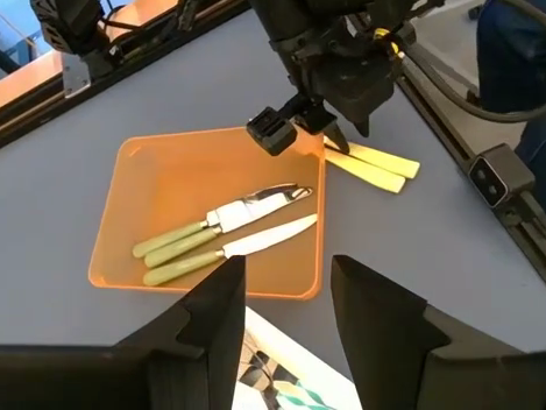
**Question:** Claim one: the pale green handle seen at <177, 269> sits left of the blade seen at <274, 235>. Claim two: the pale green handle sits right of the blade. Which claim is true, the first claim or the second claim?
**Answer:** the first claim

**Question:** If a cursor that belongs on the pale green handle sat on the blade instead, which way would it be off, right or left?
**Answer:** right

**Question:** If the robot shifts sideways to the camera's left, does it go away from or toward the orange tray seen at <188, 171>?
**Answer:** toward

